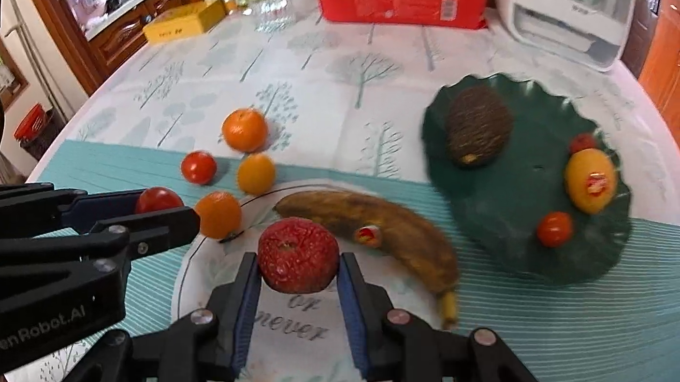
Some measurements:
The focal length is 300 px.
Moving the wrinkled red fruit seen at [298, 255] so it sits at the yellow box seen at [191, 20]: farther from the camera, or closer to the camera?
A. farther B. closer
A. farther
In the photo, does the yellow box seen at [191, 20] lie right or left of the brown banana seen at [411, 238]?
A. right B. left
B. left
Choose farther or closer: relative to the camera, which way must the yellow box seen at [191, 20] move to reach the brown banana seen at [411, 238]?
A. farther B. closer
B. closer
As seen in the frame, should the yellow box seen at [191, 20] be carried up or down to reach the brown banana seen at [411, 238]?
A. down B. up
A. down
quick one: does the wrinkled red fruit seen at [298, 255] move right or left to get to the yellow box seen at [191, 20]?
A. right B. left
B. left
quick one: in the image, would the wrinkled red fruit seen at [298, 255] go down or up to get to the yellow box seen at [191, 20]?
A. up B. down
A. up
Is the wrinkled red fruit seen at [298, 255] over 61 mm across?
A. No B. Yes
A. No
